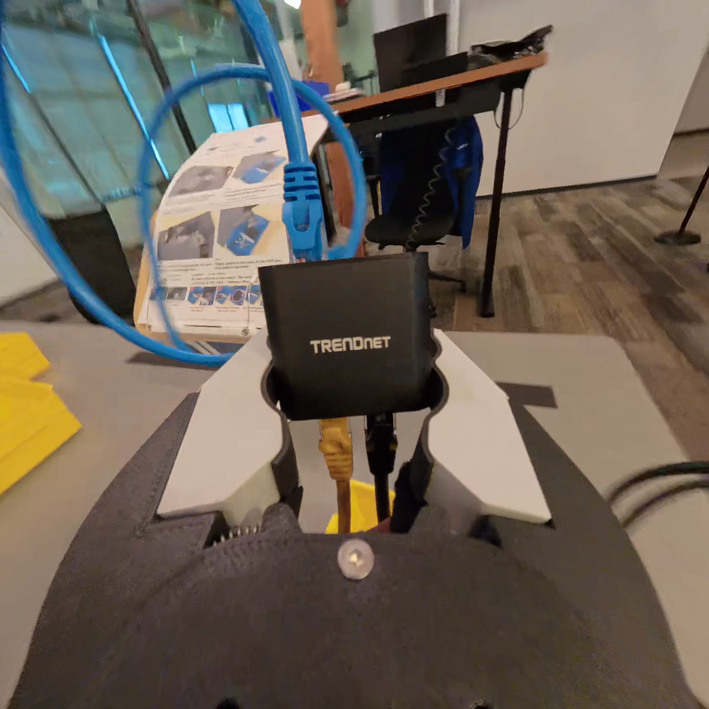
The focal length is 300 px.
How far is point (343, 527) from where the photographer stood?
0.135 m

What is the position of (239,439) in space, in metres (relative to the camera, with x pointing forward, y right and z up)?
(0.075, -0.029, -0.022)

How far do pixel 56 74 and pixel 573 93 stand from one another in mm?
6701

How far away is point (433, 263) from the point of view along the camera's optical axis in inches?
104.34

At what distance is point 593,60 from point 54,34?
6807 millimetres

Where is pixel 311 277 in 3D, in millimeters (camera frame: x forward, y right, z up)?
(89, -13, 23)

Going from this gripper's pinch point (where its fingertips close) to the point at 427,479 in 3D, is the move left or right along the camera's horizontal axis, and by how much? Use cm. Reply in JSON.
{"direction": "right", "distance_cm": 1.7}

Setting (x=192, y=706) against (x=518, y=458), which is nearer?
(x=192, y=706)

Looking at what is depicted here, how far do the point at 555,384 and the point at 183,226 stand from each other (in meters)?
0.660

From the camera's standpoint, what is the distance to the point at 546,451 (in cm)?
7.3

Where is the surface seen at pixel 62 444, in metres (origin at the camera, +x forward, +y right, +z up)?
(0.561, -0.551, -0.170)

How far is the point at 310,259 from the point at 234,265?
412mm

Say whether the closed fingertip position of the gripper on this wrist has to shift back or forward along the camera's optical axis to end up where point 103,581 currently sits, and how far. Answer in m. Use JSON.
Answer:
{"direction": "back", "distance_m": 0.103}

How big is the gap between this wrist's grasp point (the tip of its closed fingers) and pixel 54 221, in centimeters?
181.0

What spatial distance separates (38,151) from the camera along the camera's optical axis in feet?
13.317

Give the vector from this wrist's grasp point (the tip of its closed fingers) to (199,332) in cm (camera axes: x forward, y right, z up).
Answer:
(28.8, -23.0, 1.8)

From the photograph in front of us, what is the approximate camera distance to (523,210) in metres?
3.362

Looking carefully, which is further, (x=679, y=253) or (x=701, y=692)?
(x=679, y=253)

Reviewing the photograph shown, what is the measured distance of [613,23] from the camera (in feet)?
9.136

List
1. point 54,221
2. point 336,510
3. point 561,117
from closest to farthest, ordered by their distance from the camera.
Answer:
point 336,510 < point 54,221 < point 561,117

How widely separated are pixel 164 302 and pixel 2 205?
5613mm

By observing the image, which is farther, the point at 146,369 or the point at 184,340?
the point at 146,369

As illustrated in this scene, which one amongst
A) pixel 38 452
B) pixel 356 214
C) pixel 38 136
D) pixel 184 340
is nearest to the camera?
pixel 356 214

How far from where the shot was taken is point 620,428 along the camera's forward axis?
390 mm

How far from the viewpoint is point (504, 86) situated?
131.0cm

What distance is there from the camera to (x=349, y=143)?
0.489 ft

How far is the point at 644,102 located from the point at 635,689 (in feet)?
16.208
